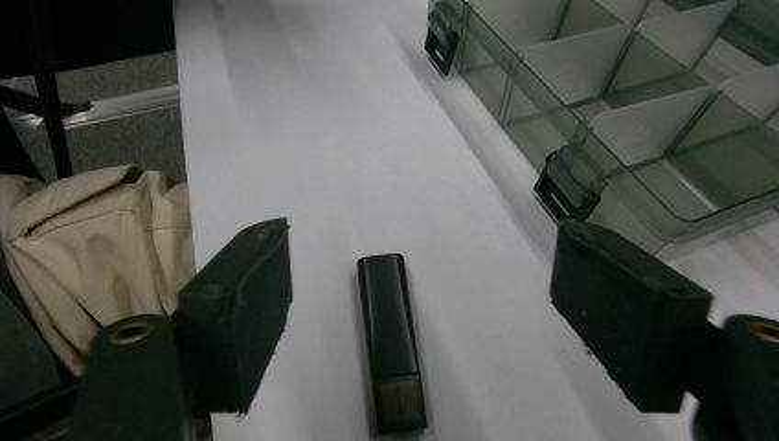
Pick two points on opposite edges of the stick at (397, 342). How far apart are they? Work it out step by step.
Real span: about 1.6 cm
Edge pixels: (368, 346), (414, 341)
Apparent span = sqrt((414 - 368)^2 + (346 - 341)^2) = 46 px
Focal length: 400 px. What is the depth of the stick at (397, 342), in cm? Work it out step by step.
Distance = focal length * real span / apparent span = 400 * 1.6 / 46 = 13.9 cm
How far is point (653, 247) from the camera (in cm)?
13.7
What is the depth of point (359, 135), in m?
0.21
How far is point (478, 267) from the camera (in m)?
0.16
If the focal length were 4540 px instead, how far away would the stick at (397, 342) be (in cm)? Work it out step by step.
Distance = focal length * real span / apparent span = 4540 * 1.6 / 46 = 157.9 cm
